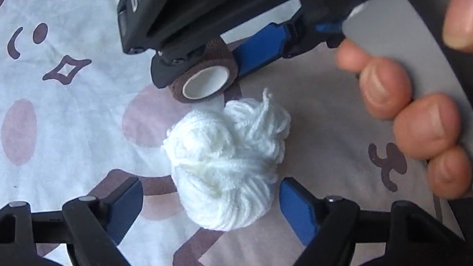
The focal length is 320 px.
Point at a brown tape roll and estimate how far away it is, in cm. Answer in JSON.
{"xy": [215, 72], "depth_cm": 18.5}
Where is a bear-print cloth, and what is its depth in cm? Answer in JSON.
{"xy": [7, 92], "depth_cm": 20.3}
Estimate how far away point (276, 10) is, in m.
0.259
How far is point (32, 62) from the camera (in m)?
0.219
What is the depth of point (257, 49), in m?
0.177
